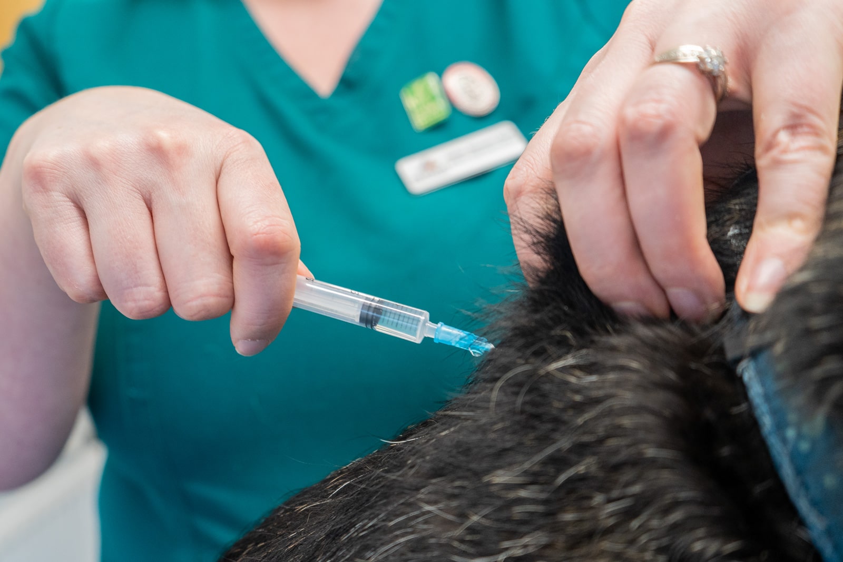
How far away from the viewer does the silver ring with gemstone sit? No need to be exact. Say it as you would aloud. Twenty centimetres.
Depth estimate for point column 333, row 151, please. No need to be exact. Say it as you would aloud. Thirty-nine centimetres.
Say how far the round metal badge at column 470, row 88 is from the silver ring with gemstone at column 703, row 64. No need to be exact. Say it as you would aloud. Twenty-two centimetres.
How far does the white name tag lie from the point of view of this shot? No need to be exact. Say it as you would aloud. Forty centimetres.
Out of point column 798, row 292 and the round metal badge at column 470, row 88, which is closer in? Point column 798, row 292.
